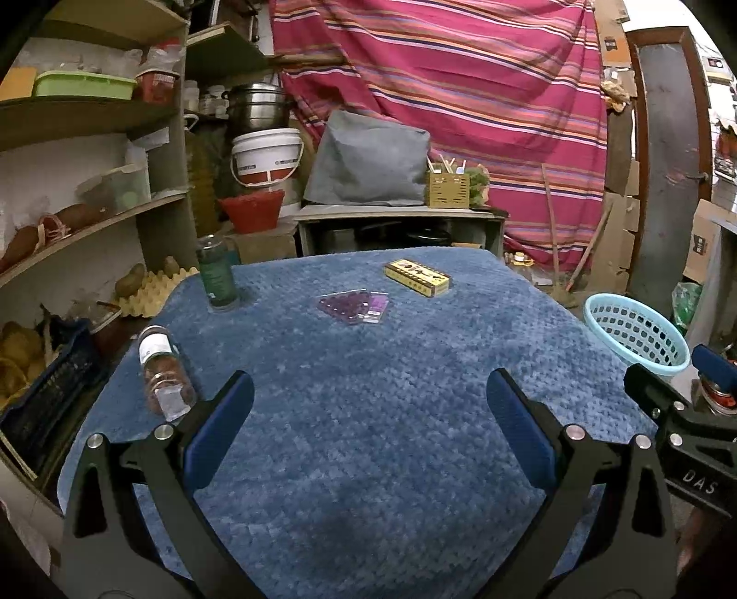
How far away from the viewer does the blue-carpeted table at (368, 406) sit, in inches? about 10.5 inches
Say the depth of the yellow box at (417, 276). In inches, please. about 19.6 inches
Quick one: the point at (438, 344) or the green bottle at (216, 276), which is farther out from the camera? the green bottle at (216, 276)
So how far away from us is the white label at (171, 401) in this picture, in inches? about 9.2 inches
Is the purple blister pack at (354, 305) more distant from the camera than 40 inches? no
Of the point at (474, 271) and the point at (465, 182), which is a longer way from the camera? the point at (465, 182)
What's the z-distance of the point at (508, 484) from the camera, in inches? about 6.6 inches
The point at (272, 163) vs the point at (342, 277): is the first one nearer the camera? no
